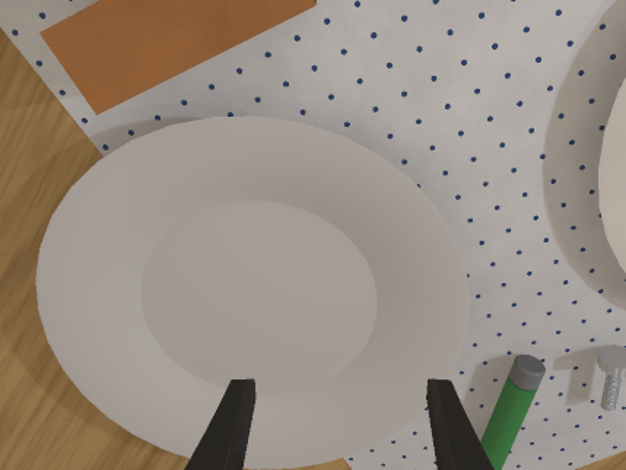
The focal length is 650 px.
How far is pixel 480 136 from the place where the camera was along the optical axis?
0.922 ft

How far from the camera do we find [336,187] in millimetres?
283

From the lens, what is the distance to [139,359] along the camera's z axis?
33.7cm

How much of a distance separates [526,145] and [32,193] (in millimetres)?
221

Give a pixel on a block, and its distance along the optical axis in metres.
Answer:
(169, 27), 0.228 metres

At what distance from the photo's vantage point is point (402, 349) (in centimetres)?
32.6

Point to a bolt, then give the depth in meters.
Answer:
[616,368], 0.318 meters

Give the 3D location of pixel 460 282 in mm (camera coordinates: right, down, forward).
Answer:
(68, 22, 299)

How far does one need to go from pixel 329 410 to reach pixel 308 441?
0.073ft

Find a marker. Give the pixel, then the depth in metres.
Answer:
[511,407], 0.336 metres

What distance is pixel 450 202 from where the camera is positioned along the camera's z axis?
0.297 m

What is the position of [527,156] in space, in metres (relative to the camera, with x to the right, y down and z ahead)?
(0.095, -0.035, 0.285)

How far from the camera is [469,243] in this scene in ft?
1.007

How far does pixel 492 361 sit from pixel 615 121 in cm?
14.2

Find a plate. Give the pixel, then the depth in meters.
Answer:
(253,288), 0.319 meters

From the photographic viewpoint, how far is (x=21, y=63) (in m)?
0.275

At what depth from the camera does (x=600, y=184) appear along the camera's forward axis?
27.4 centimetres
